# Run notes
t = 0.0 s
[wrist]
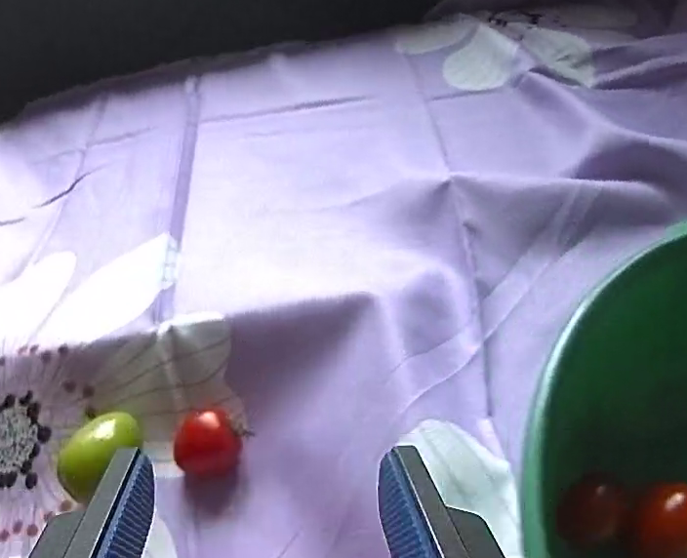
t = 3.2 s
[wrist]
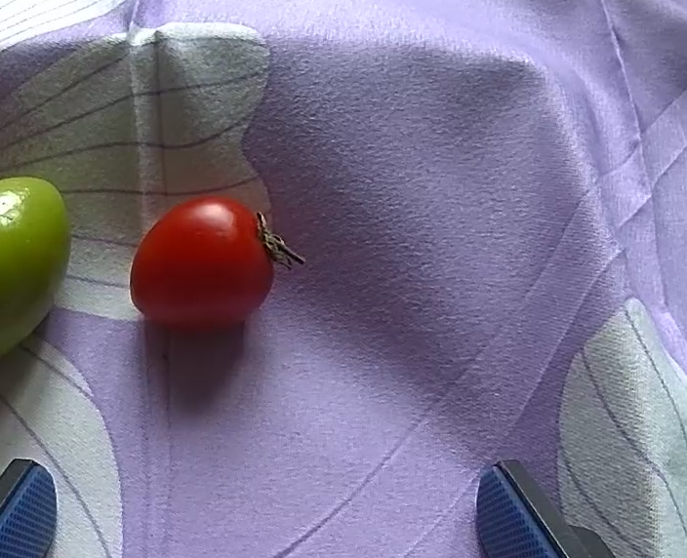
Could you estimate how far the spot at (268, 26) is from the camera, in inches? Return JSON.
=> {"answer_in": 5.4}
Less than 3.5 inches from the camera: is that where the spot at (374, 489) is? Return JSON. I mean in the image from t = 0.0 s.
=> {"answer": false}
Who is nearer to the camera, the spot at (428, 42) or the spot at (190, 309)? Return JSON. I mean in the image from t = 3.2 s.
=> {"answer": "spot at (190, 309)"}
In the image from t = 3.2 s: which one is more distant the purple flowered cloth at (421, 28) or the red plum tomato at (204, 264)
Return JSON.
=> {"answer": "purple flowered cloth"}
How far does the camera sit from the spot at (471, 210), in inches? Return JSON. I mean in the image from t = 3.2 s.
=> {"answer_in": 5.1}
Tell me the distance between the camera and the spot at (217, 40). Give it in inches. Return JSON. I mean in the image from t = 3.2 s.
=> {"answer_in": 5.3}
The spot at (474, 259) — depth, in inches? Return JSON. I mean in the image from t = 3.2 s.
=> {"answer_in": 4.9}
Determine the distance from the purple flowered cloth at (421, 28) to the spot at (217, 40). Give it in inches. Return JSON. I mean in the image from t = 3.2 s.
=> {"answer_in": 2.0}
